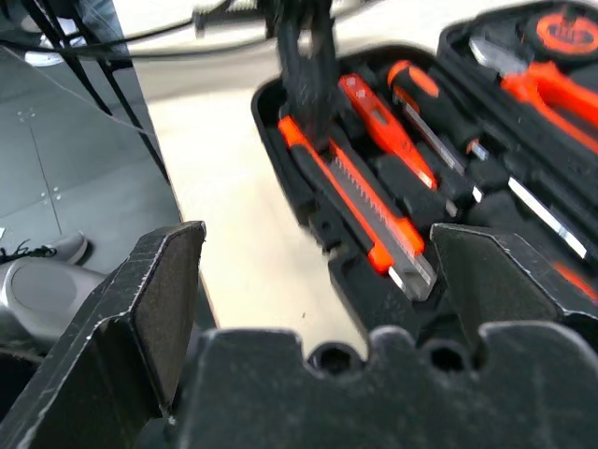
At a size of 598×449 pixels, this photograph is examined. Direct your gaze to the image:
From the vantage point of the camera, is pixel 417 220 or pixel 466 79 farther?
pixel 466 79

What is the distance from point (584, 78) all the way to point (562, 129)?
2.38 inches

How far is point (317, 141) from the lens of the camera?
0.219m

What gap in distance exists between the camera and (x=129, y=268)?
6.6 cm

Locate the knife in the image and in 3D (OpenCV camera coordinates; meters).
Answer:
[360, 200], at (0.036, -0.012, 0.203)

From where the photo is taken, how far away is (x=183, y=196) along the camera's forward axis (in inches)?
9.19

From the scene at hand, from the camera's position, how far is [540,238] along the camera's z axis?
0.618ft

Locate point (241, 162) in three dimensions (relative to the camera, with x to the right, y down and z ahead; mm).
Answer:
(-35, -41, 248)

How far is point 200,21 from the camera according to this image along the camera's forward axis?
225 millimetres

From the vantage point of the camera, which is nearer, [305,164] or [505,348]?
[505,348]

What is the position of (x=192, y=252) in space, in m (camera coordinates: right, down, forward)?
(-0.026, 0.007, 0.093)

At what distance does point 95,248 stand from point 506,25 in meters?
1.190

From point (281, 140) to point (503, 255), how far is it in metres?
0.176

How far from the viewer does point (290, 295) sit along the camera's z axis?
0.640 feet

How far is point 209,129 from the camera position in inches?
10.45

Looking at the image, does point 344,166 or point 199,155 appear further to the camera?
point 199,155

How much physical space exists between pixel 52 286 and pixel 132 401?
33.1 cm

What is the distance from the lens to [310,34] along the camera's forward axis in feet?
0.675
